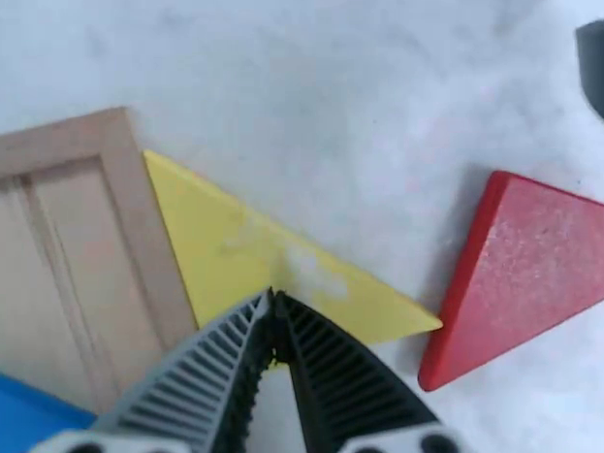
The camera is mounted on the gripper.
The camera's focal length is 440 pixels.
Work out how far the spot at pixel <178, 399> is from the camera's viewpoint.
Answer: 3.3 in
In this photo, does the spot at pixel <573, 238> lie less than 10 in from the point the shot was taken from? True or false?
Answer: true
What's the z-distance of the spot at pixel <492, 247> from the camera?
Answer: 5.0 in
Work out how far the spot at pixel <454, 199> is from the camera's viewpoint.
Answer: 5.0 in
